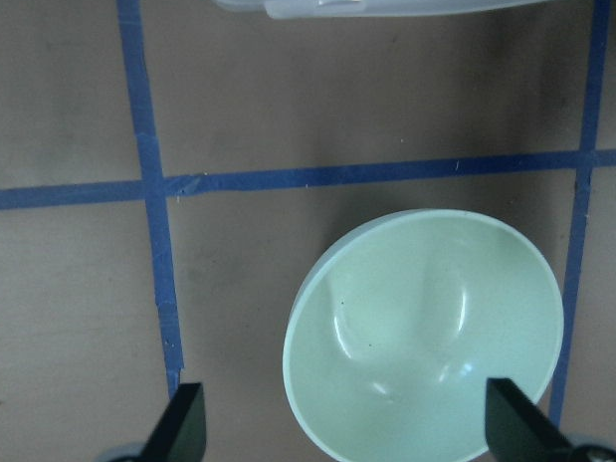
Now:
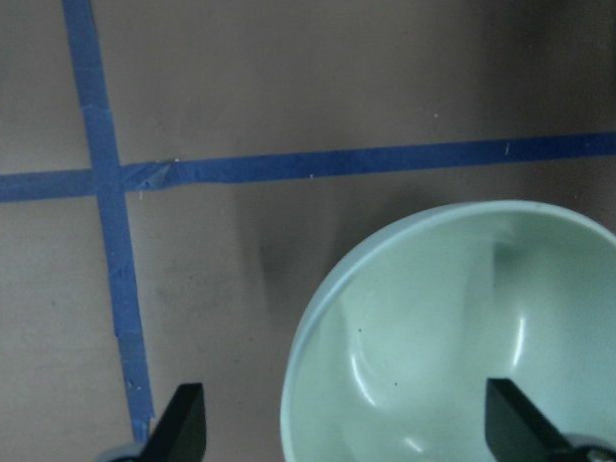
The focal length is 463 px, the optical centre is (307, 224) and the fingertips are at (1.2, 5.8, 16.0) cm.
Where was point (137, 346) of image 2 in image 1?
[172, 313]
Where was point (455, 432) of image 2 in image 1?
[415, 383]
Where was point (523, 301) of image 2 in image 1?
[468, 282]
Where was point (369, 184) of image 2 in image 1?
[351, 192]
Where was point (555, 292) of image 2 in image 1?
[489, 276]
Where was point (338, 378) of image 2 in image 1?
[325, 339]
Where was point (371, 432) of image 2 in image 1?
[351, 381]
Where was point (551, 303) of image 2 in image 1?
[488, 284]
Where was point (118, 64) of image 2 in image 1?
[164, 103]
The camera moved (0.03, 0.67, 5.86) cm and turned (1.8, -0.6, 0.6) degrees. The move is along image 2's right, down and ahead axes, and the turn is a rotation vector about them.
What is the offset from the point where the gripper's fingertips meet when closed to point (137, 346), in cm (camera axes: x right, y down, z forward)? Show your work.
In image 1: (172, 313)
Lens distortion: small
Without the rotation = (172, 313) rotated by (-1.8, 0.6, -0.6) degrees = (177, 329)
Disparity in x = 177 - 137 = 40 px
Pixels from centre = 177 - 307 = -130 px
Depth = (focal length * move right - pixels from centre * move ahead) / disparity = (463 * 0.03 - (-130) * 5.86) / 40 = (13.89 - (-761.8)) / 40 = 775.69 / 40 = 19.4 cm
Right of the camera = (x - centre x) * depth / focal length = (137 - 307) * 19.4 / 463 = -7.1 cm
Down from the camera = (y - centre y) * depth / focal length = (346 - 224) * 19.4 / 463 = 5.1 cm
From the fingertips = (right, down, depth) - fingertips = (-7.1, 5.1, 19.4) - (1.2, 5.8, 16.0) = (-8.3, -0.7, 3.4) cm
Between the fingers? no
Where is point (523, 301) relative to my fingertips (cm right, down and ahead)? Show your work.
In image 1: (468, 282)
Lens distortion: small
Without the rotation = (468, 282) rotated by (-1.8, 0.6, -0.6) degrees = (475, 295)
Disparity in x = 475 - 523 = -48 px
Pixels from centre = 475 - 307 = 168 px
Depth = (focal length * move right - pixels from centre * move ahead) / disparity = (463 * 0.03 - 168 * 5.86) / (-48) = (13.89 - 984.48) / (-48) = -970.59 / (-48) = 20.2 cm
Right of the camera = (x - centre x) * depth / focal length = (523 - 307) * 20.2 / 463 = 9.4 cm
Down from the camera = (y - centre y) * depth / focal length = (301 - 224) * 20.2 / 463 = 3.4 cm
From the fingertips = (right, down, depth) - fingertips = (9.4, 3.4, 20.2) - (1.2, 5.8, 16.0) = (8.2, -2.4, 4.2) cm
Between the fingers? no
